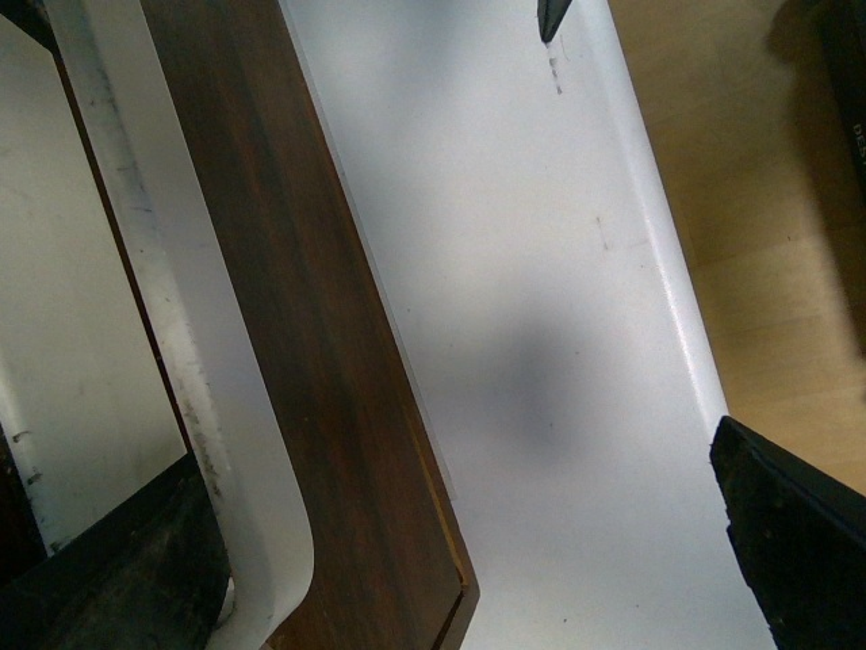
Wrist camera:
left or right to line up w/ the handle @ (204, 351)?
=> Left
